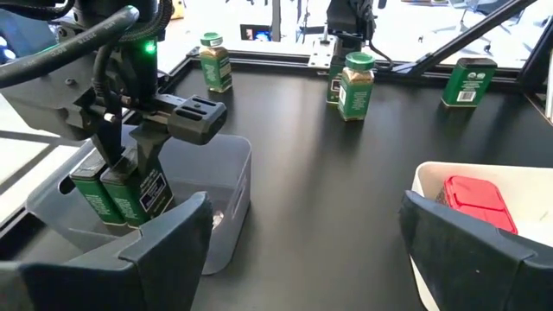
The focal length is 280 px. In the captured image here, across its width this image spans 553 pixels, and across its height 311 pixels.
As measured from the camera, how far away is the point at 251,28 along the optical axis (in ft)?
7.016

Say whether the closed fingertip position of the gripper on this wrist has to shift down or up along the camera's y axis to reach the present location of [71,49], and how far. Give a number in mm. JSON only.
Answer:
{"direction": "up", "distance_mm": 71}

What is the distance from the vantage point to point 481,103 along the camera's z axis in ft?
1.757

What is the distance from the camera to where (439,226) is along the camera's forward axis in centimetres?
8.1

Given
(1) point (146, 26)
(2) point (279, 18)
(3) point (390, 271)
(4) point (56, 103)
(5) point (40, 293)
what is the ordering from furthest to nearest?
(2) point (279, 18) > (3) point (390, 271) > (1) point (146, 26) > (4) point (56, 103) > (5) point (40, 293)

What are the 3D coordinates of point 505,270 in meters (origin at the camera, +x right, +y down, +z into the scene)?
(0.050, 0.025, 0.061)

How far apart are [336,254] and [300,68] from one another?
0.452 m

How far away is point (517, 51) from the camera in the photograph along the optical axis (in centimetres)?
287.1

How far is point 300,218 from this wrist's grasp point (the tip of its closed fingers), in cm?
24.0

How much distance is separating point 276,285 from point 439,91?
0.516 meters

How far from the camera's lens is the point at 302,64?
25.47 inches

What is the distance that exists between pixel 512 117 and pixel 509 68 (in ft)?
0.512

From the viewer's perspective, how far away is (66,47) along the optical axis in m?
0.131

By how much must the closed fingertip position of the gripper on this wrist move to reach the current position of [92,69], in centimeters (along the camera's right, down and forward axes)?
(-13.7, -8.0, 7.9)

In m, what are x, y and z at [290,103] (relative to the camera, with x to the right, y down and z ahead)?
(0.023, -0.107, 0.542)

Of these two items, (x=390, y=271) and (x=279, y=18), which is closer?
(x=390, y=271)

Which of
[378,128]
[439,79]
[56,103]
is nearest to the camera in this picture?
[56,103]

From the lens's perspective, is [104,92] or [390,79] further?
[390,79]

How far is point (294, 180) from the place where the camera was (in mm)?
392

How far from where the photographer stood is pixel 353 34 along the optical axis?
51.6 centimetres

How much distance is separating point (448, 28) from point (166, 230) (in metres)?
3.900

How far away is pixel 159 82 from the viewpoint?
1.836 feet

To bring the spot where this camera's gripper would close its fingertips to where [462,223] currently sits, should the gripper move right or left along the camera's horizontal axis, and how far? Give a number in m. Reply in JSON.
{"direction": "right", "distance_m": 0.040}

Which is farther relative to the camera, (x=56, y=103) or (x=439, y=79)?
(x=439, y=79)

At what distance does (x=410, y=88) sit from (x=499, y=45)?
11.252 ft

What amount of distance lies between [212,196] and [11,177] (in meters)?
0.302

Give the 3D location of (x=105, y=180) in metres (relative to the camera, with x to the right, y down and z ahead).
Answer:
(-0.171, 0.022, 0.274)
